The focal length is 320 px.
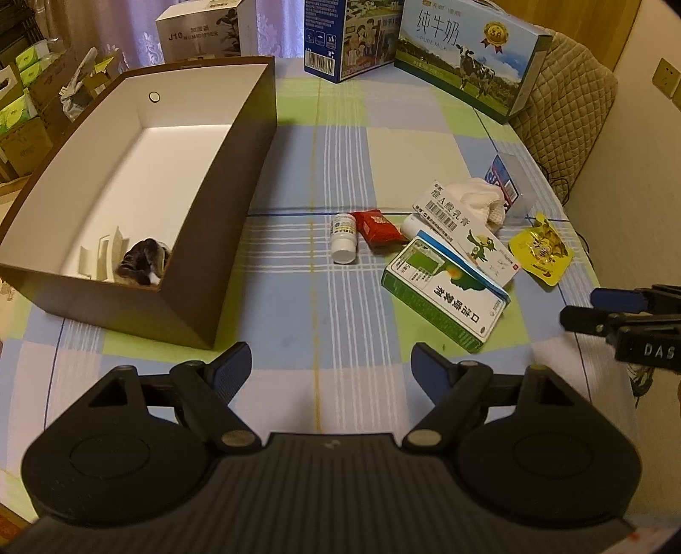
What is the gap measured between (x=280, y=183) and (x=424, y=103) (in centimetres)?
32.5

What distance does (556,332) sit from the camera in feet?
0.939

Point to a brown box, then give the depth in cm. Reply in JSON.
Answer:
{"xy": [213, 239], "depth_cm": 24.4}

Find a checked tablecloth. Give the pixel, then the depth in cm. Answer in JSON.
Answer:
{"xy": [298, 307], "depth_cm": 29.1}

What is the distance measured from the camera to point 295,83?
0.506m

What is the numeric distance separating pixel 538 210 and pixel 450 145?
0.164 m

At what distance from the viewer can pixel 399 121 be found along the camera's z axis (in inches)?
18.03

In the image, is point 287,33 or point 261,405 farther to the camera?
point 287,33

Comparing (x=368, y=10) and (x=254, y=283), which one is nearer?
(x=254, y=283)

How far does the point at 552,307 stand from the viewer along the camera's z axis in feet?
0.992

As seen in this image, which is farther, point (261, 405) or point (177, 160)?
point (177, 160)

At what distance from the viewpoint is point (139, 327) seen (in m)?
0.232

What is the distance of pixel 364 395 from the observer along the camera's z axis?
0.823 feet

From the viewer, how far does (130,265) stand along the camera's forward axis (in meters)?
0.261

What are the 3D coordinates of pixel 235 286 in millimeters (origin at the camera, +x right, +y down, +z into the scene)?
(-95, 15, 299)

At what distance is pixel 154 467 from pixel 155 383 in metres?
0.044

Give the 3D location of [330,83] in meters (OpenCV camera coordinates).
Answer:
(-0.004, -0.344, 0.512)

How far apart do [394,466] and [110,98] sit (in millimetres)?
507

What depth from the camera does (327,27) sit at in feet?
1.403
